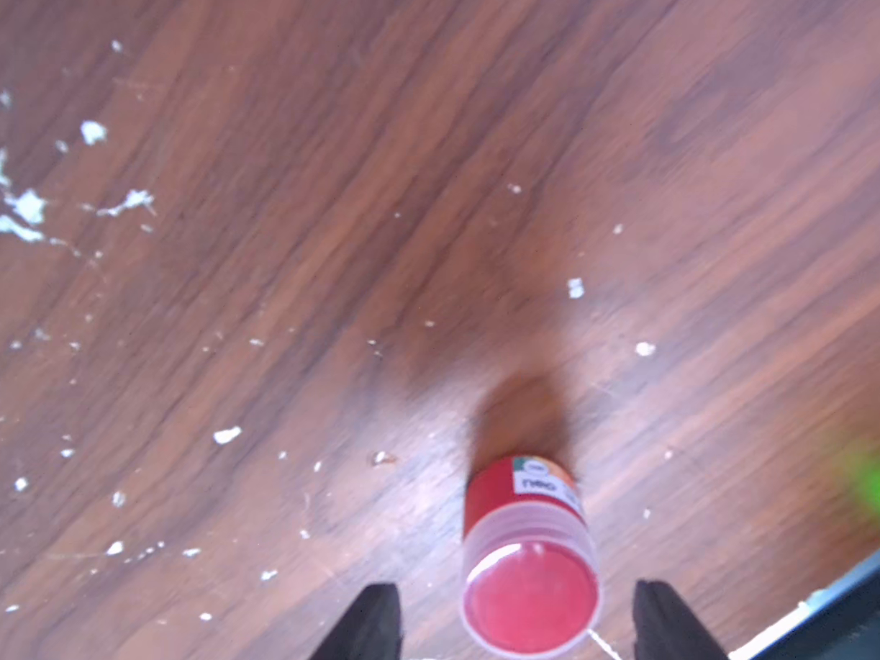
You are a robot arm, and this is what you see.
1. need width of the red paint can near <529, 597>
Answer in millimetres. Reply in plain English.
To grasp the red paint can near <529, 597>, the gripper must open about 31 mm.
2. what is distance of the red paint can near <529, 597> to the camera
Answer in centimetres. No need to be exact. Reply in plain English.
From the lens, the red paint can near <529, 597> is about 11 cm away.
